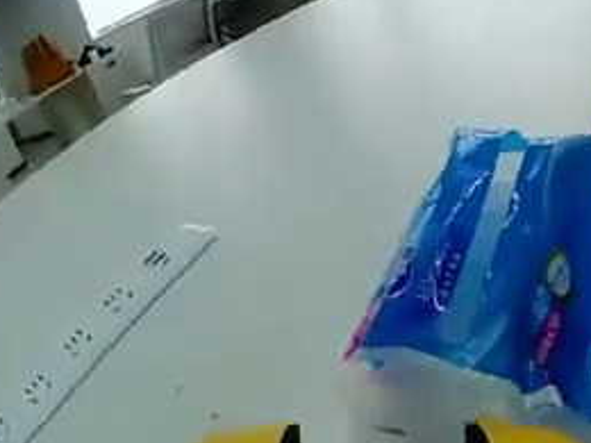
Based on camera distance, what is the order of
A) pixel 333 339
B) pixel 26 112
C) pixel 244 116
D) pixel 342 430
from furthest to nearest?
pixel 26 112, pixel 244 116, pixel 333 339, pixel 342 430

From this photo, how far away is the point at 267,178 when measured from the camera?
0.38 metres

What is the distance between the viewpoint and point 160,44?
2.22 meters

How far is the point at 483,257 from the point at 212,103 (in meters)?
0.57

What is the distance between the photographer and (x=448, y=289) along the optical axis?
13.3 cm

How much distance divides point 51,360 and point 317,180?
0.23 m

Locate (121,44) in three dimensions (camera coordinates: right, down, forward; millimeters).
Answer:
(-1254, -1185, 3016)

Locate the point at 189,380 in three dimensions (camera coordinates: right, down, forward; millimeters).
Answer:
(-55, 79, 229)

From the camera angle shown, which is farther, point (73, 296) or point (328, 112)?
point (328, 112)

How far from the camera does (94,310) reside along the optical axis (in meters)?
0.32

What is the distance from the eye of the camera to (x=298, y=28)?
929 millimetres

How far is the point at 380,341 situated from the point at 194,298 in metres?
0.17

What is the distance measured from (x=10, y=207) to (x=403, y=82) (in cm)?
60.2

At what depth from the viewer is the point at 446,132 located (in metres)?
0.34

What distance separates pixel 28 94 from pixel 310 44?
293.3 centimetres

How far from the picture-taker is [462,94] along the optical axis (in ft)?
1.27

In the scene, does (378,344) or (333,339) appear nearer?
(378,344)

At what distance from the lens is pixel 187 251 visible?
33.5 centimetres

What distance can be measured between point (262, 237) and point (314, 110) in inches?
8.19

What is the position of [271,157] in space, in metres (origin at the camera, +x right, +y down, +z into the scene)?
(-0.021, -0.055, 0.414)

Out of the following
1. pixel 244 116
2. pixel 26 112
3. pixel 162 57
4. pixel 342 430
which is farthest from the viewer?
pixel 26 112

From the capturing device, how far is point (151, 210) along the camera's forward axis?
419 millimetres

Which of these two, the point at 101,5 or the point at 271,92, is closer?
the point at 271,92
